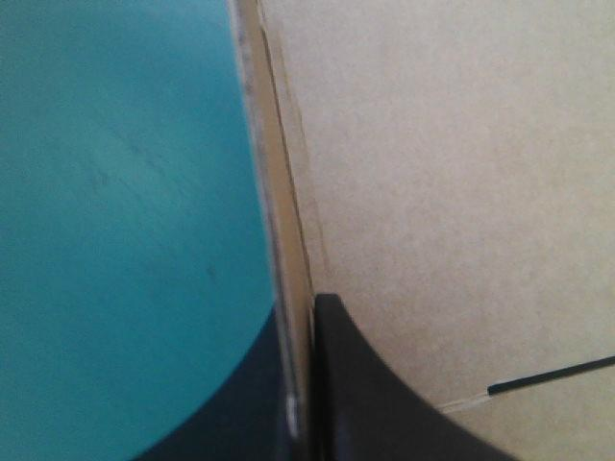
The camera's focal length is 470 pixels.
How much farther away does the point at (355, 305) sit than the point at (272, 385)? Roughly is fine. 17 cm
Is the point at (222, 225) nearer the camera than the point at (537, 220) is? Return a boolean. false
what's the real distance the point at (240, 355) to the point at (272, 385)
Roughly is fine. 21 cm
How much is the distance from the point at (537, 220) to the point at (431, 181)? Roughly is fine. 5 cm
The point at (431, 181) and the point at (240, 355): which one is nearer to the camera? the point at (431, 181)
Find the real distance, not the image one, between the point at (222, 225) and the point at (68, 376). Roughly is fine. 16 cm
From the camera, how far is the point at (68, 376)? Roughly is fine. 32 cm
